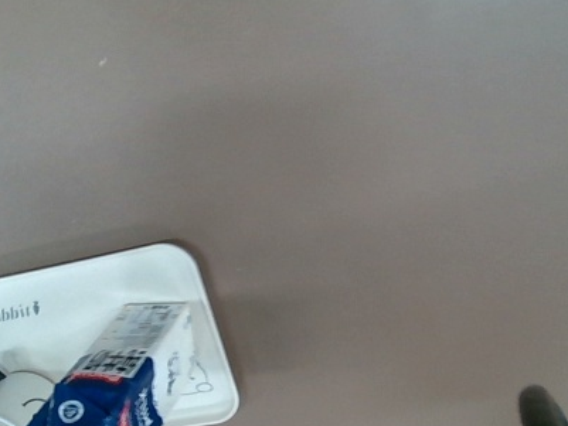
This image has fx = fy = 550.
(1) Which is closer to the camera if you compare pixel (55, 363) and pixel (503, 19)?
Solution: pixel (503, 19)
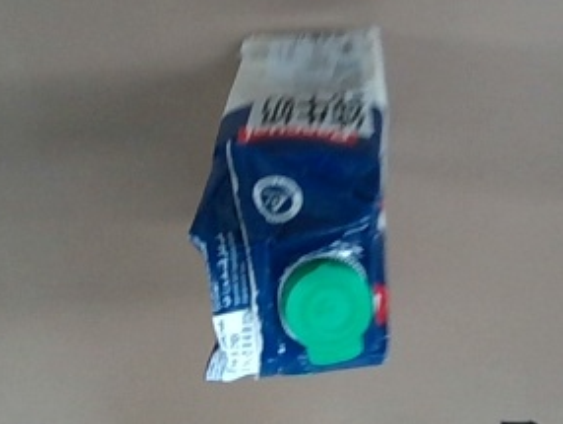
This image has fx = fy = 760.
(2) Which is closer to the camera if you compare pixel (538, 164) and pixel (380, 411)?
Solution: pixel (538, 164)
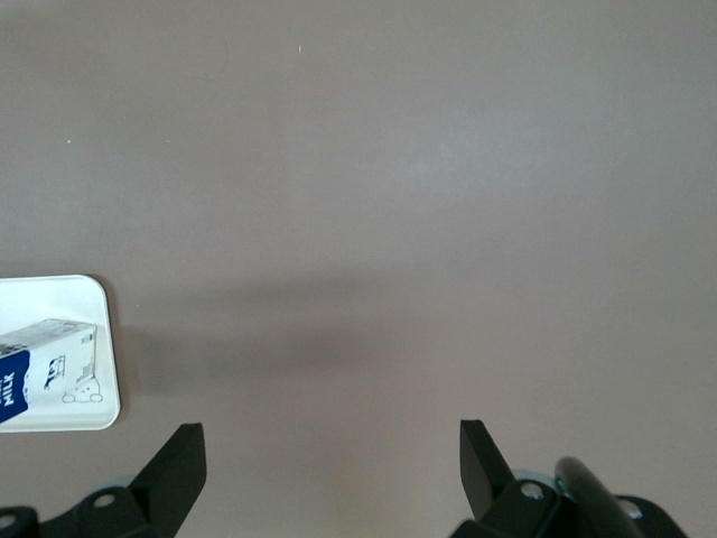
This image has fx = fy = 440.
(3) Which is closer to the camera if you compare pixel (226, 478) and pixel (499, 82)?
Solution: pixel (499, 82)
